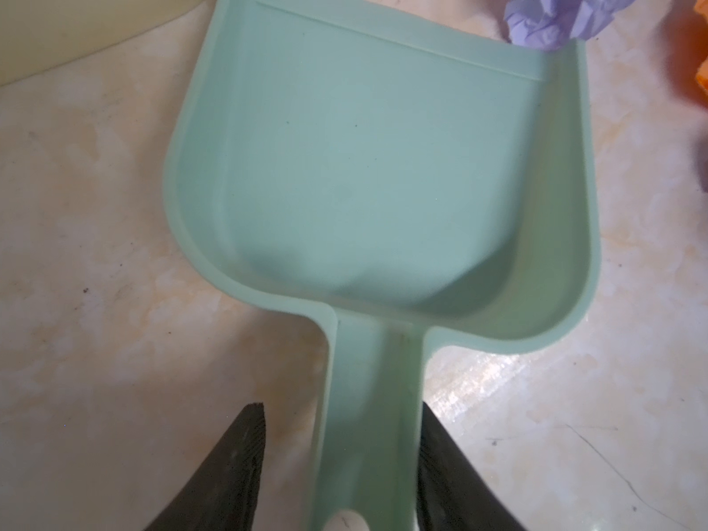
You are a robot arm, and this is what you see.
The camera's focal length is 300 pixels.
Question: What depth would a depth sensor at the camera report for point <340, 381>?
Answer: Approximately 0.077 meters

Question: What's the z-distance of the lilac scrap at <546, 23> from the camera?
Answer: Approximately 0.131 meters

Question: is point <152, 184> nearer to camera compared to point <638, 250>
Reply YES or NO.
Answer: YES

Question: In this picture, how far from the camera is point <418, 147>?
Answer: Approximately 0.123 meters

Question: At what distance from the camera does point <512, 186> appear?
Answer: Approximately 0.130 meters

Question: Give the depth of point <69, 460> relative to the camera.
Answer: Approximately 0.097 meters

